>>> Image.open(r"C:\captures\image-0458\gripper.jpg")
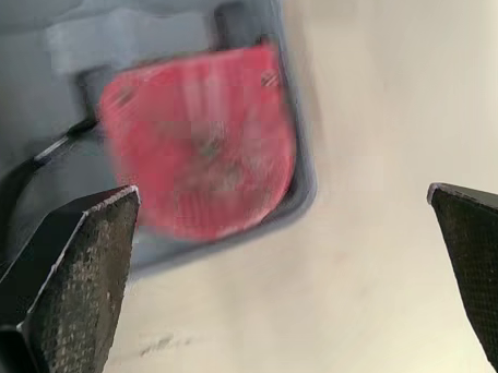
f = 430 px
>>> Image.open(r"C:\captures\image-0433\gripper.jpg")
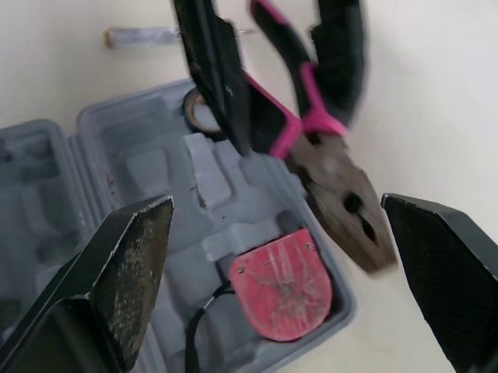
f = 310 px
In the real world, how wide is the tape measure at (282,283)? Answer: approximately 6 cm
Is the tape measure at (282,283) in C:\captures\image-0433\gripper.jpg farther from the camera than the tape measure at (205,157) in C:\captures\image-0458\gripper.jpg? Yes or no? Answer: yes
